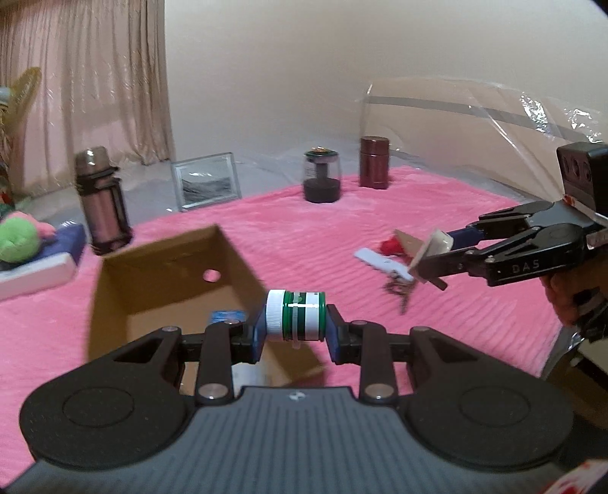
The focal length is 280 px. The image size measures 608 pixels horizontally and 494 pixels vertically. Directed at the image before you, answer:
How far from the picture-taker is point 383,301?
460 millimetres

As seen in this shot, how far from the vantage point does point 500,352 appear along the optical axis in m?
0.322

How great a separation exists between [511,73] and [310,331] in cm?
149.2

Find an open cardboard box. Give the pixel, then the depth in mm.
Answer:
(160, 281), 443 mm

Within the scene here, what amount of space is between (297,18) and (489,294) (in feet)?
5.562

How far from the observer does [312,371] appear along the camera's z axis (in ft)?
0.685

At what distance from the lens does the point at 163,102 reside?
133.4cm

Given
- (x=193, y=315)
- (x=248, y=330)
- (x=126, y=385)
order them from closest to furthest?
(x=126, y=385) < (x=248, y=330) < (x=193, y=315)

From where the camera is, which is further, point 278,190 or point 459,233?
point 278,190

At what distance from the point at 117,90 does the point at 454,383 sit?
7.594 feet

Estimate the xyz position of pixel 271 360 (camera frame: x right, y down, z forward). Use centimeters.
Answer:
(-3.7, 16.0, 35.4)

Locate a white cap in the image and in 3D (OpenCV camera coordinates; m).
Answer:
(275,315), at (-0.012, 0.037, 0.139)

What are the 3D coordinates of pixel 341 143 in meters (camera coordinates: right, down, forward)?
(0.279, -0.640, 1.784)

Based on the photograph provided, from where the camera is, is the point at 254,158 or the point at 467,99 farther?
the point at 254,158

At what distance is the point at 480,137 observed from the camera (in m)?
1.114

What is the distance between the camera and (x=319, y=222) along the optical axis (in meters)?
0.730

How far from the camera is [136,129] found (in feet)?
5.615

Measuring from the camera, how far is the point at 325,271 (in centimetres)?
54.2

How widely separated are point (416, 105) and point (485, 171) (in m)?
0.577
